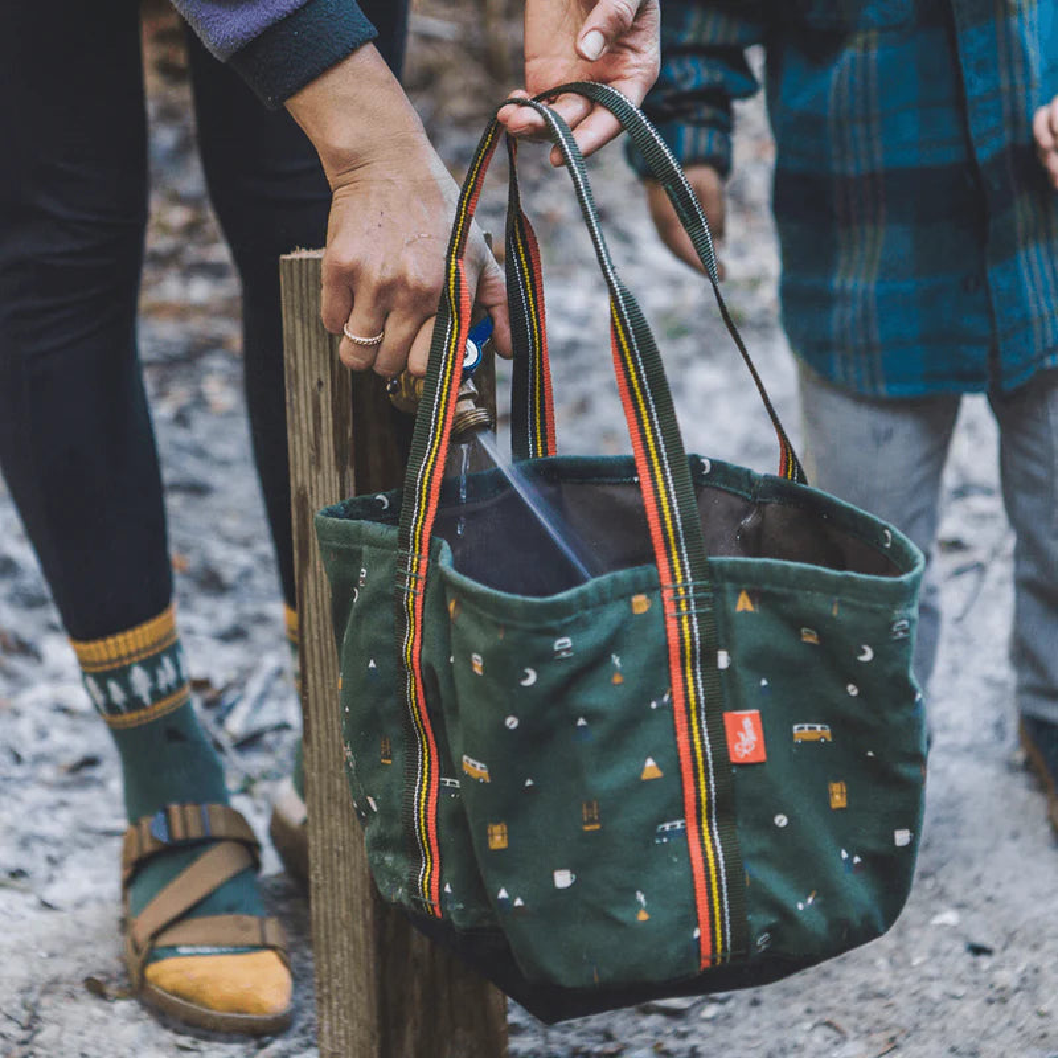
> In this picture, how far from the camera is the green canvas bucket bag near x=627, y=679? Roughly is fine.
0.94 m
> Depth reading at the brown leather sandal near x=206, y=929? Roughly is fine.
1.34 m
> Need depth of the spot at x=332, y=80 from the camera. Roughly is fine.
1.03 m
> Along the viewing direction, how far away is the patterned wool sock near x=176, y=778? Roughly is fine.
1.40 m
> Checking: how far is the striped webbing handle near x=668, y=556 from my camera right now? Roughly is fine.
0.95 m
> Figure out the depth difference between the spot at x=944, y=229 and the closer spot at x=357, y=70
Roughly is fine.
0.40 m
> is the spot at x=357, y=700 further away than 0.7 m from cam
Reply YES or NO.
YES
